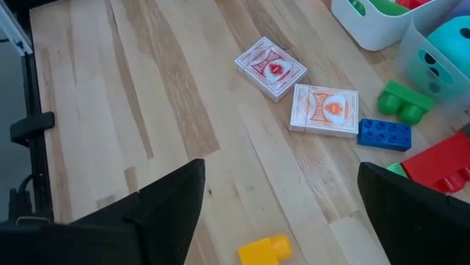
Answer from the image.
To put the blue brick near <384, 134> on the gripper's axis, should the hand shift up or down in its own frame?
down
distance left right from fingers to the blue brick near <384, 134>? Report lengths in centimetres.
right: 15.5 centimetres
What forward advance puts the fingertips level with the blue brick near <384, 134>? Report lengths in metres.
0.224 metres
